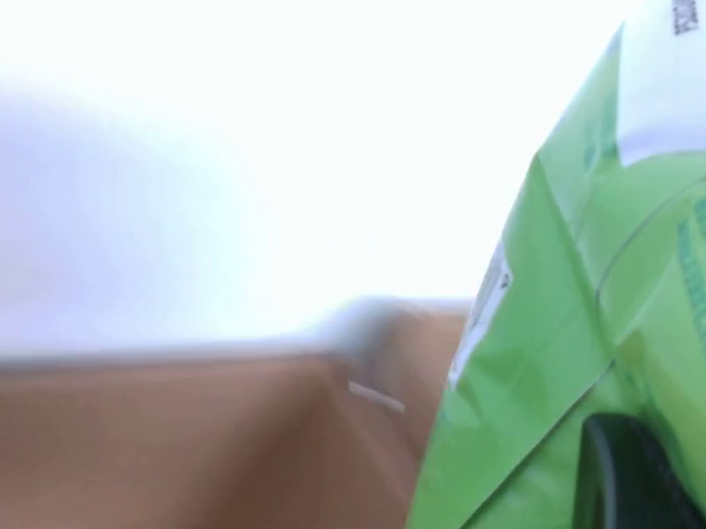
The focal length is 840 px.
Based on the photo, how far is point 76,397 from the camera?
0.331m

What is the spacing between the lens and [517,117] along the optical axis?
0.424 metres

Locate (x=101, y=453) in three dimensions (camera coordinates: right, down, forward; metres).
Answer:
(-0.105, 0.080, 0.363)

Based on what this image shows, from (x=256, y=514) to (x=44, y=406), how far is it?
5.91 inches

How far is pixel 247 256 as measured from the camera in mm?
363

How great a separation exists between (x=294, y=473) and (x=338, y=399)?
1.95 inches

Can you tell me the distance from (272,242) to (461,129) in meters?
0.108

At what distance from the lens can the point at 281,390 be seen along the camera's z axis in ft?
1.324

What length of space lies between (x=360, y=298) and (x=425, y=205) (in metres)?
0.059

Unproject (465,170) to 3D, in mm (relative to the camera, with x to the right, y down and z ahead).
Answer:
(57, -48, 427)

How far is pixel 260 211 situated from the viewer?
34.9 centimetres

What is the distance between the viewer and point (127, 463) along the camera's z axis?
1.248 feet

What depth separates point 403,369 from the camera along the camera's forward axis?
0.419m

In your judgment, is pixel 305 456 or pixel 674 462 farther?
pixel 305 456

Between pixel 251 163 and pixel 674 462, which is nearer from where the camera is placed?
pixel 674 462

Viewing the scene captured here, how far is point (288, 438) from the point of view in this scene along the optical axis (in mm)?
422
